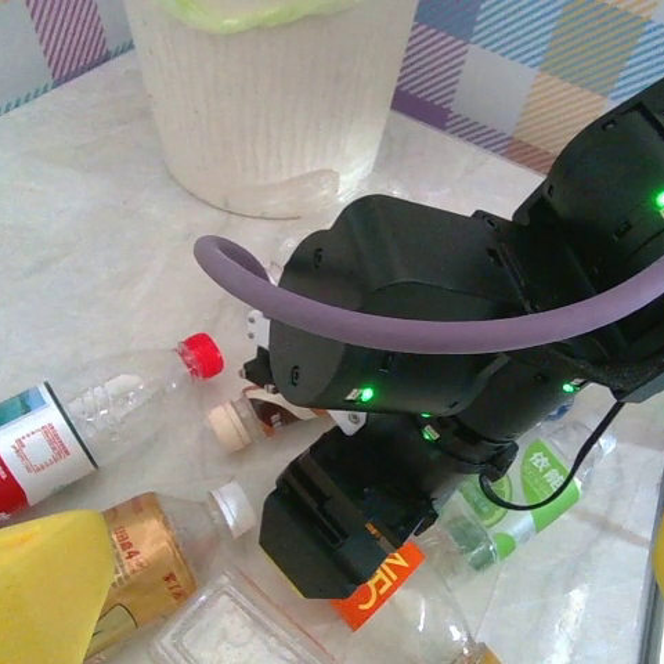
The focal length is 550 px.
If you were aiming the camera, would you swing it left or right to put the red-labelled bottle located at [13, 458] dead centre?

left

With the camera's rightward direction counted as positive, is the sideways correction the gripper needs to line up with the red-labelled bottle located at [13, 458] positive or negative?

negative

